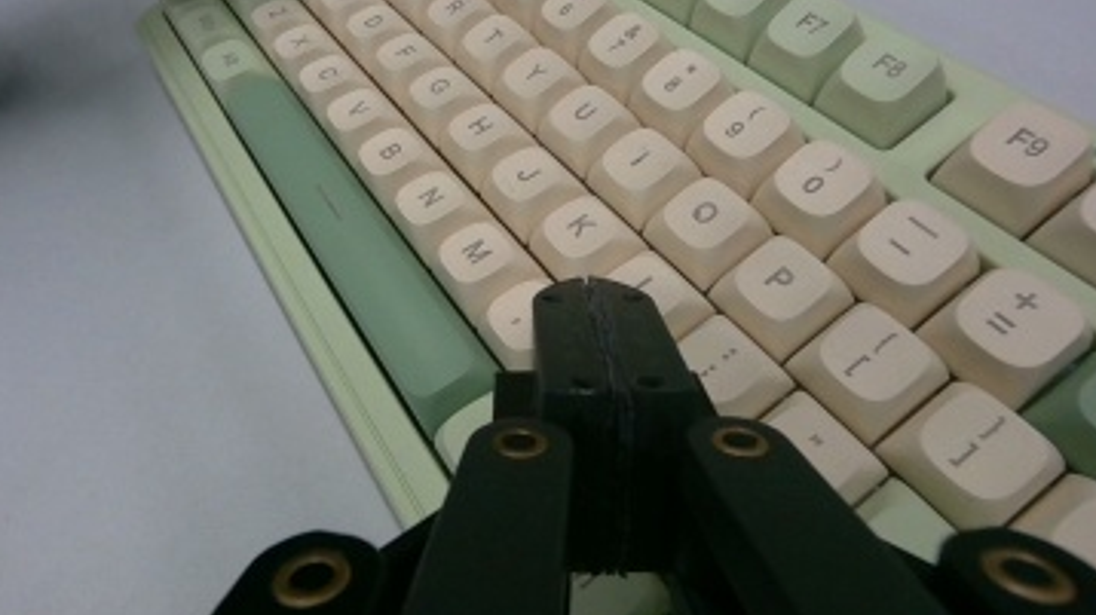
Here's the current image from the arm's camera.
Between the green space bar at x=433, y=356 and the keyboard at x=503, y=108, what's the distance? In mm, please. 69 millimeters
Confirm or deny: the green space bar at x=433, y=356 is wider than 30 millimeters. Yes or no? No
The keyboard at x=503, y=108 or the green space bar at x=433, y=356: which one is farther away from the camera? The keyboard
